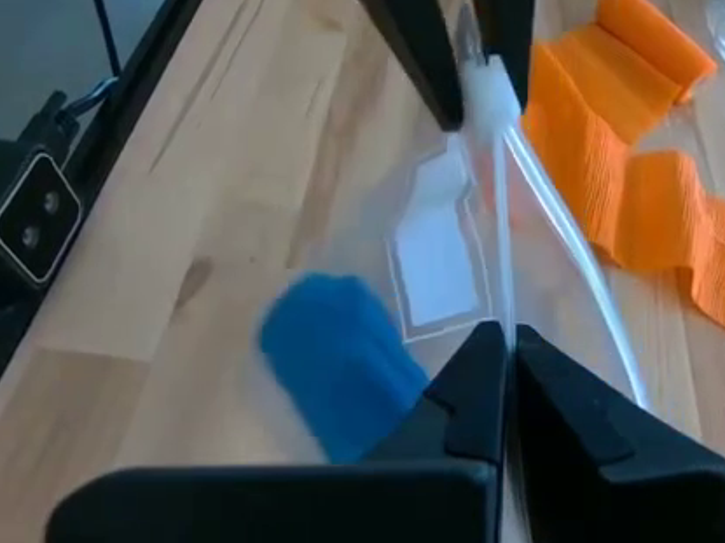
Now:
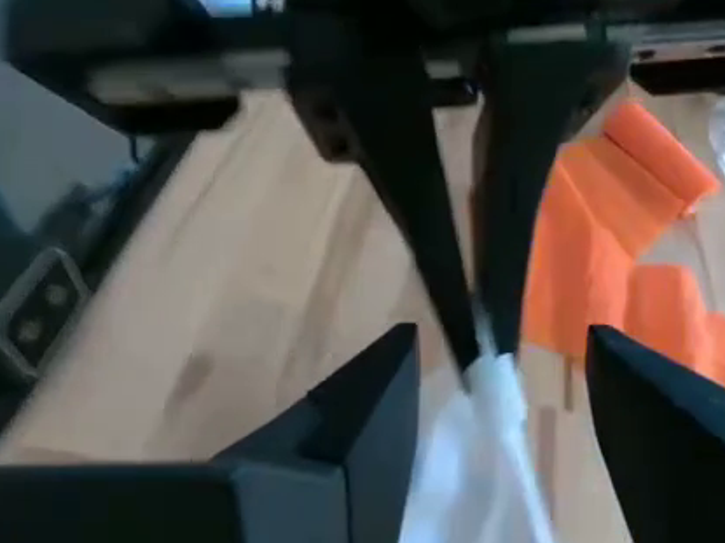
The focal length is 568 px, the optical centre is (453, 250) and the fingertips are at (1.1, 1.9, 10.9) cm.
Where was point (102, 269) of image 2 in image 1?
[95, 184]
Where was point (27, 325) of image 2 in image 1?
[26, 232]
